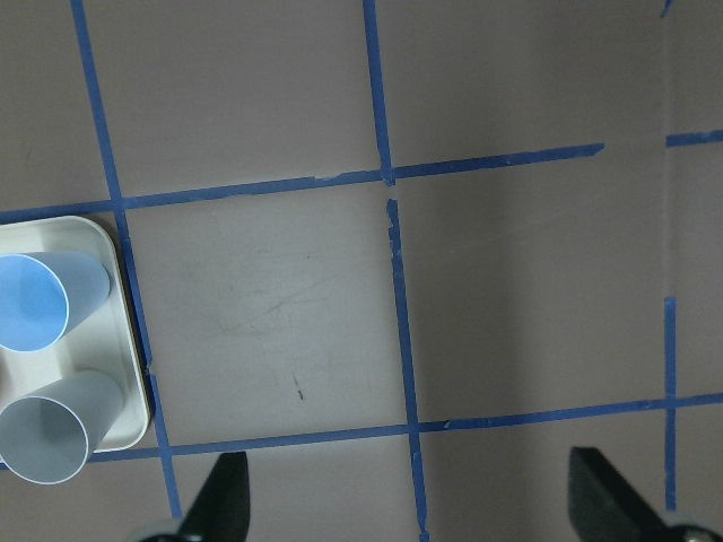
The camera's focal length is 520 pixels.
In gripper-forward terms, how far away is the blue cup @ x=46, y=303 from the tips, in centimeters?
29.5
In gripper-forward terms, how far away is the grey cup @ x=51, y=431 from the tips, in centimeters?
29.0
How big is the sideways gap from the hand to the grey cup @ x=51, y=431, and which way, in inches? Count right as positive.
-11.5
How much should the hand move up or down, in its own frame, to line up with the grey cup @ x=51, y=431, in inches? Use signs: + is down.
4.6
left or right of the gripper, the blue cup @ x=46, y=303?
left
